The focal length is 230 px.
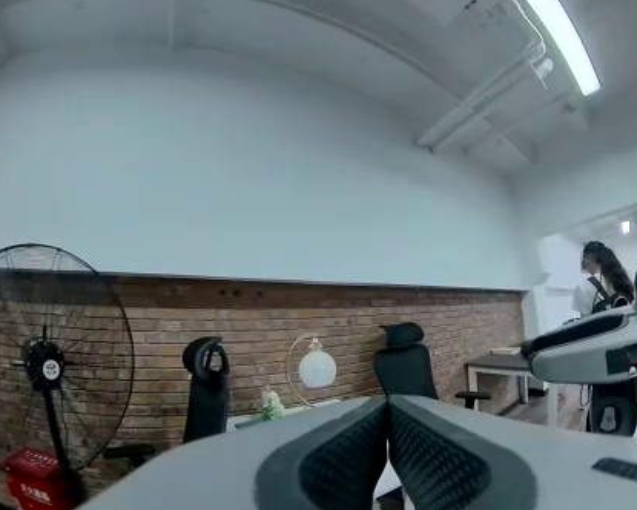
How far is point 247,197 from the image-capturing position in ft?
4.142

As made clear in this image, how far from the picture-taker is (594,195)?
1.433m

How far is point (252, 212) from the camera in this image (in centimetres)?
124.7

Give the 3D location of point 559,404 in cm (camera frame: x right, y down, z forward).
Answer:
(258.6, 167.2, 131.2)

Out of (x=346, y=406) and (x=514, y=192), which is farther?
(x=514, y=192)

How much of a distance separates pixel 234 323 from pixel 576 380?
129.5 cm

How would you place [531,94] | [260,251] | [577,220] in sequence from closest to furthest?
[260,251], [531,94], [577,220]

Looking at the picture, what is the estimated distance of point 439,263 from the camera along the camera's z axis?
1614mm

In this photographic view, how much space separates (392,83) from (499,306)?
2491mm

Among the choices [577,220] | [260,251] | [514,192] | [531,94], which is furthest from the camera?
[514,192]

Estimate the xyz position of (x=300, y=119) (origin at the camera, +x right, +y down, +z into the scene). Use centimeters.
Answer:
(-16.1, -93.1, 153.7)

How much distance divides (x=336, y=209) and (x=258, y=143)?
618mm

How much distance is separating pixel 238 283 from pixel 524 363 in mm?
2058

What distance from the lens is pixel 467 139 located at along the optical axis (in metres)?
2.140

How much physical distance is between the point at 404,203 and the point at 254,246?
111.8cm

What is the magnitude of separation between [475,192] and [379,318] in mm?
1848

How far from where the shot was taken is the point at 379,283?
1.377 meters

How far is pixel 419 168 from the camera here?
185.5cm

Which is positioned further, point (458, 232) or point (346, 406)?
point (458, 232)

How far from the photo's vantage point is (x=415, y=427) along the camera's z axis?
6.8cm

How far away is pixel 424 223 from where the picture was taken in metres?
1.672

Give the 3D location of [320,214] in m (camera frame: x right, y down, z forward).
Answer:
(0.005, -0.239, 1.377)

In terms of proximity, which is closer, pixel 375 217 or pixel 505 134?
pixel 375 217
